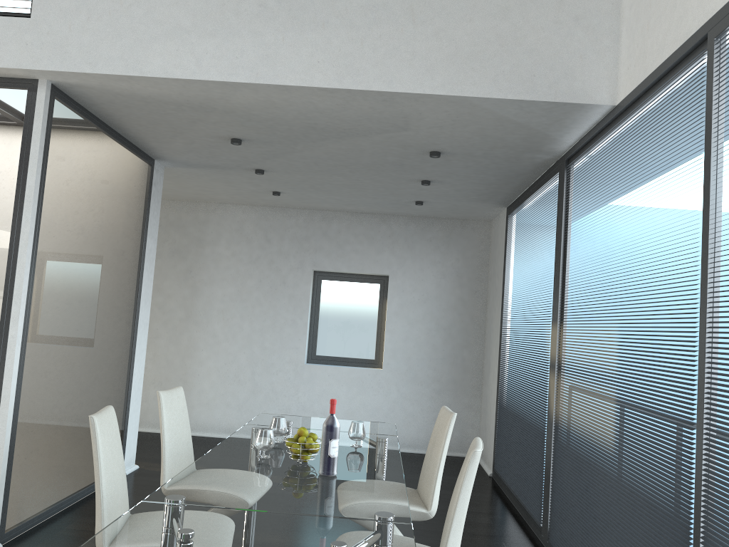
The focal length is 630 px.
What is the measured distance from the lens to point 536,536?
14.6 feet

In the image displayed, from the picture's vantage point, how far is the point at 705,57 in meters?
2.57

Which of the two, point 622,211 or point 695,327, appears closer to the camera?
point 695,327

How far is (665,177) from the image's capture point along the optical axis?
9.39 ft

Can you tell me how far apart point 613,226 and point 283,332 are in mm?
4578

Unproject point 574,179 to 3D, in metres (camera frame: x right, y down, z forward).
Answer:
(1.39, -0.63, 4.19)

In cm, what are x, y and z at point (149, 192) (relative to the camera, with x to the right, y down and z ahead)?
(-186, -70, 544)

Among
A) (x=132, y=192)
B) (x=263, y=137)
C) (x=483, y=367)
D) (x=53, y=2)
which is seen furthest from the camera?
(x=483, y=367)

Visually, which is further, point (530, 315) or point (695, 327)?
point (530, 315)

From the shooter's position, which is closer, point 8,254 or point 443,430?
point 443,430

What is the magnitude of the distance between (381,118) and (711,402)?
8.23ft

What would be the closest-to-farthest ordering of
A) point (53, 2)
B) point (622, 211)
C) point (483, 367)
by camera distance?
point (622, 211) < point (53, 2) < point (483, 367)

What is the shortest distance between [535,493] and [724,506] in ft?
8.52

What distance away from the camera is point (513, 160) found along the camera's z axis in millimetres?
4723

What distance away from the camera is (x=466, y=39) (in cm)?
353

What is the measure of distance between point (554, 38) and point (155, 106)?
248 centimetres

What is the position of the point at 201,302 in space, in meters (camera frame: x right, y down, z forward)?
(-1.91, 0.34, 7.37)

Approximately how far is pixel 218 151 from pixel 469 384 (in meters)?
3.91

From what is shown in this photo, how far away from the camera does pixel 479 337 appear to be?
726 centimetres

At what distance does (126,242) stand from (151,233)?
0.54m

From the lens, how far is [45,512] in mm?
4068

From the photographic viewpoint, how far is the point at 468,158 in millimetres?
4753

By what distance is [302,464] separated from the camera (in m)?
2.91
